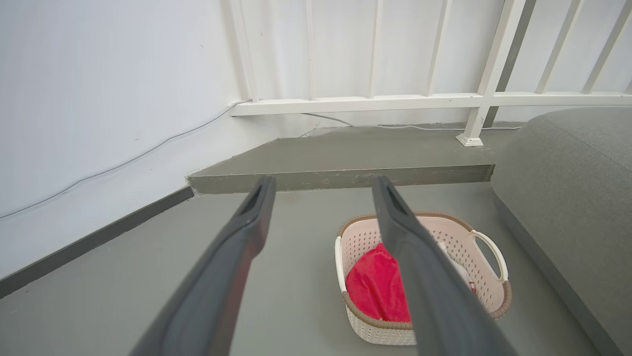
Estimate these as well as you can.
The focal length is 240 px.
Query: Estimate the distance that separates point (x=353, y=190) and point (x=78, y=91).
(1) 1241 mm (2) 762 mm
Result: (2) 762 mm
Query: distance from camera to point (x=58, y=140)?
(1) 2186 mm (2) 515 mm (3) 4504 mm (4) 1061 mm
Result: (2) 515 mm
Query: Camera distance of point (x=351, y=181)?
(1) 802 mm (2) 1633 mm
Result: (1) 802 mm
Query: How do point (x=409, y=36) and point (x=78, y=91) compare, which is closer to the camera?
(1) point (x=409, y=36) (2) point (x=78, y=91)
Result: (2) point (x=78, y=91)
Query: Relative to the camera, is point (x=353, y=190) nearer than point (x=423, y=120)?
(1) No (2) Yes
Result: (2) Yes
